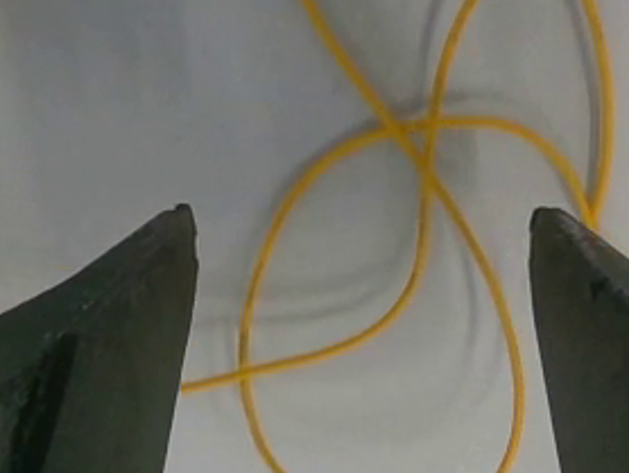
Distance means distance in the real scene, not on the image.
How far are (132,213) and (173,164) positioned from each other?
0.014m

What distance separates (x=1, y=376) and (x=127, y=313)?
0.028 meters

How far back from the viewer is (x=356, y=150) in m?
0.172

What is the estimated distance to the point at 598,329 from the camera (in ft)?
0.347

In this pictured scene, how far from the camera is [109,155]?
6.85 inches

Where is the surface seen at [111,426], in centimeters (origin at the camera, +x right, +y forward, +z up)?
(-2.3, 10.7, -2.2)

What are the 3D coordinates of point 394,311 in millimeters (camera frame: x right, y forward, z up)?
(17, 186, -15)

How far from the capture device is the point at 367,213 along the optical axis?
0.583 feet

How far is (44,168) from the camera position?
176 millimetres

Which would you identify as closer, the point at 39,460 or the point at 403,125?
the point at 39,460

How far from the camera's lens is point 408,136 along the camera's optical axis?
171mm

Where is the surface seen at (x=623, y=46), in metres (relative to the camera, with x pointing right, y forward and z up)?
(0.059, 0.162, 0.036)

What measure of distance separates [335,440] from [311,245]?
0.047 m

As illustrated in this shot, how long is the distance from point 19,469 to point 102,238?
0.344 ft

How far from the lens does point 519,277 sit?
183 mm

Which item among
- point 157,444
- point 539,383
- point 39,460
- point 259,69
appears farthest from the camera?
point 539,383

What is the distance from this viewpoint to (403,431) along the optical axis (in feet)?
0.654

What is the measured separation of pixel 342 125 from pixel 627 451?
0.091 metres

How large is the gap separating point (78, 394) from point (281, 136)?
8.7 cm

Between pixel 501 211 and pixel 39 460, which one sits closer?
pixel 39 460

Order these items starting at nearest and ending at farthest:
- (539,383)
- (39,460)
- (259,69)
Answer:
(39,460)
(259,69)
(539,383)

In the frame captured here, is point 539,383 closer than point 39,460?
No

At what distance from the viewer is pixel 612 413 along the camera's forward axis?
4.02 inches
